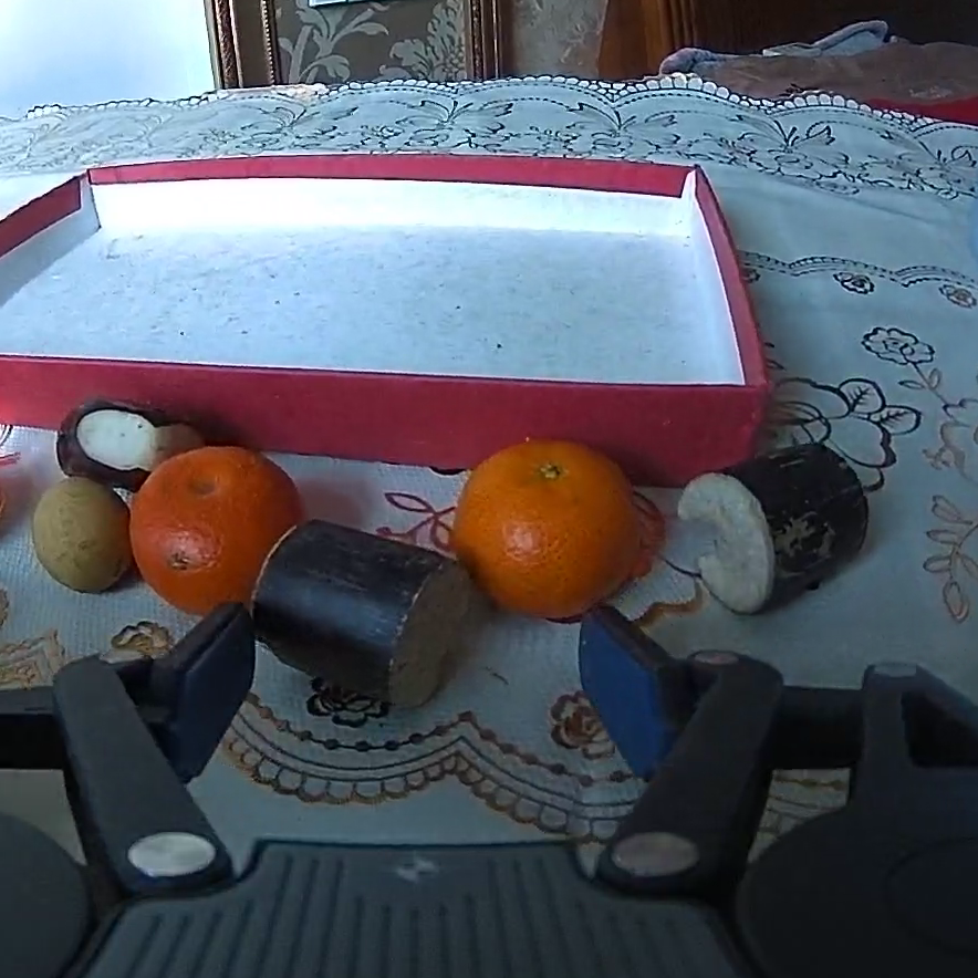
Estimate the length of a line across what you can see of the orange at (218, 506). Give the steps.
Physical size ≈ 4.1 cm
Opposite edges: (162, 595), (254, 451)
Size in pixels = √((254 − 162)² + (595 − 451)²) = 171 px
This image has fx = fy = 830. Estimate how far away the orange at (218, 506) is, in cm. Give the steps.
Distance from the camera = focal length × physical size / size in pixels = 830 × 4.1 / 171 = 19.9 cm
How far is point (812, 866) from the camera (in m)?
0.05
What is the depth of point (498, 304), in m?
0.31
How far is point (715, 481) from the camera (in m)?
0.18
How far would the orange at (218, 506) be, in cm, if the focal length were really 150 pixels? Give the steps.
Distance from the camera = focal length × physical size / size in pixels = 150 × 4.1 / 171 = 3.6 cm
